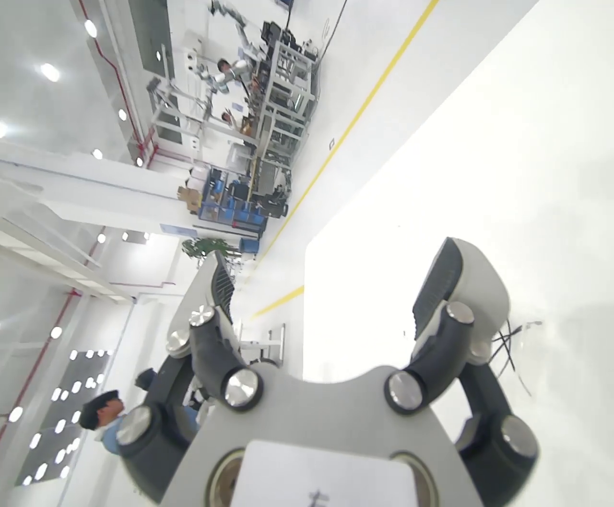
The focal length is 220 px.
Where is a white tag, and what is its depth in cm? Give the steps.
Pixel: (278, 474)
Edges: (239, 473), (412, 473)
Size in the image = 412 - 239 = 173 px
True size: about 3.5 cm
Distance from the camera = focal length * true size / size in the image = 220 * 3.5 / 173 = 4.5 cm
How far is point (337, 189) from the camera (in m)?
2.313
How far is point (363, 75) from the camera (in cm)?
226.5
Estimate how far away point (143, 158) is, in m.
5.910
